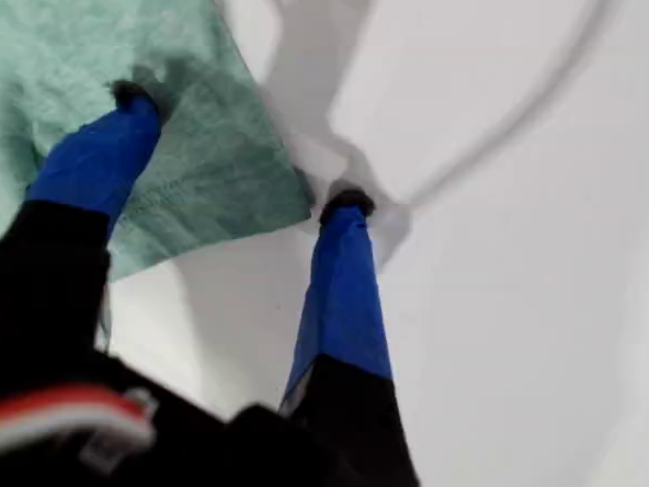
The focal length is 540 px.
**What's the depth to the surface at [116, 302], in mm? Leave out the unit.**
223

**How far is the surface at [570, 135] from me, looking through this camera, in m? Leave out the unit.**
0.141

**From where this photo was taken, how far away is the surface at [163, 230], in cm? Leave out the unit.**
19.0

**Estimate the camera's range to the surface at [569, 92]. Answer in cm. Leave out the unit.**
13.5

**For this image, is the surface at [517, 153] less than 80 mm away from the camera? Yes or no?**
no

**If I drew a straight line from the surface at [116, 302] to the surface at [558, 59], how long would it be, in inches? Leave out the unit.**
7.2

